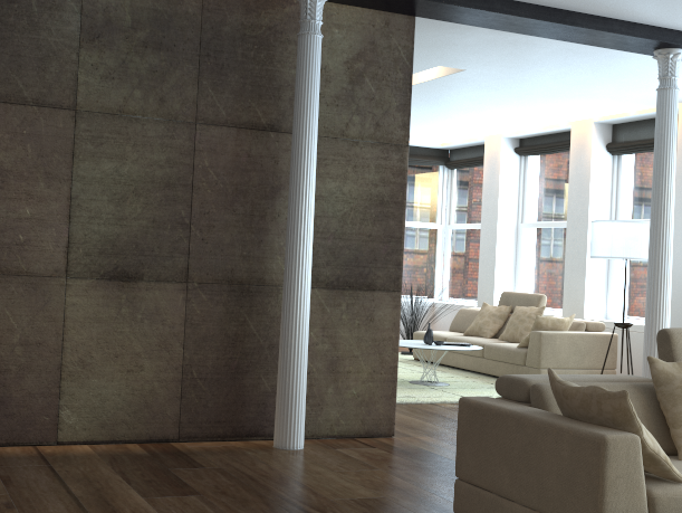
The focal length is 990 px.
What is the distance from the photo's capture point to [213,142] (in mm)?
6239

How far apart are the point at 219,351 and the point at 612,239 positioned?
484 cm

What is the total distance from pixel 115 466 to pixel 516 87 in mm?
6067

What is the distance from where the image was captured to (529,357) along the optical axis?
1031 centimetres

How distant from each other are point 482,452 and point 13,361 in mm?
2871

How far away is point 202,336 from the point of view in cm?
623

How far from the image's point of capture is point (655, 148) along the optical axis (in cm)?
754

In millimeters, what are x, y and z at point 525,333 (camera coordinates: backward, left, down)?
(-11072, -2031, 850)

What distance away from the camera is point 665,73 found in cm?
751

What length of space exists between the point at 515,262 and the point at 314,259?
751 centimetres

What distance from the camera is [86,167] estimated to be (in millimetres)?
5889

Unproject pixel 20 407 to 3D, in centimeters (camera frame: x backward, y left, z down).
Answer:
(-575, 188, 89)

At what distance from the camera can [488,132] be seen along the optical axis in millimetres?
13125

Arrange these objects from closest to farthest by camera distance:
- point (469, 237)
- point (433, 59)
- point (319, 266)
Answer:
1. point (319, 266)
2. point (433, 59)
3. point (469, 237)

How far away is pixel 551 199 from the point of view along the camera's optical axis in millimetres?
13061

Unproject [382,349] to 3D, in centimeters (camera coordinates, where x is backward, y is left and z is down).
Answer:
(-679, -28, 63)

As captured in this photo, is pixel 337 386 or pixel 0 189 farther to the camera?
pixel 337 386

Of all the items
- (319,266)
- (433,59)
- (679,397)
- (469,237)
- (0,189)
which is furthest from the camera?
(469,237)

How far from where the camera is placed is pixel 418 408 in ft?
27.3

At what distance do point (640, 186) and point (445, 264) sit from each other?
4.16m

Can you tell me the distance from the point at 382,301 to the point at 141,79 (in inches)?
86.1

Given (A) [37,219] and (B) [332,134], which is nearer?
(A) [37,219]

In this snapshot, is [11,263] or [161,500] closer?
[161,500]
